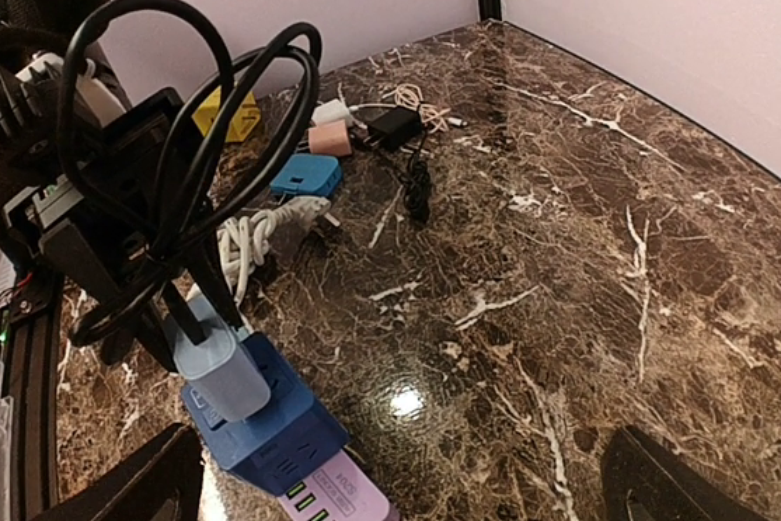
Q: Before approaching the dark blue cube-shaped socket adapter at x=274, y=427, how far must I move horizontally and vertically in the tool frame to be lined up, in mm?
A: Go 61mm left and 90mm down.
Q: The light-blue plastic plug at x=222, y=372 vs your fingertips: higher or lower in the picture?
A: The light-blue plastic plug at x=222, y=372 is higher in the picture.
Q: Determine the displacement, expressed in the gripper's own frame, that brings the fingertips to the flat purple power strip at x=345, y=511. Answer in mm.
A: You'd move 32mm left, 153mm down and 72mm forward.
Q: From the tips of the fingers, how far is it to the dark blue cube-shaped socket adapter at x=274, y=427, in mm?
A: It measures 136mm.
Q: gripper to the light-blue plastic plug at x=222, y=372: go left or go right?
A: Left, no doubt.
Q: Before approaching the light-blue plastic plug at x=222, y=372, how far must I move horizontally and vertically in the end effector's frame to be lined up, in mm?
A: Go 73mm left and 45mm down.
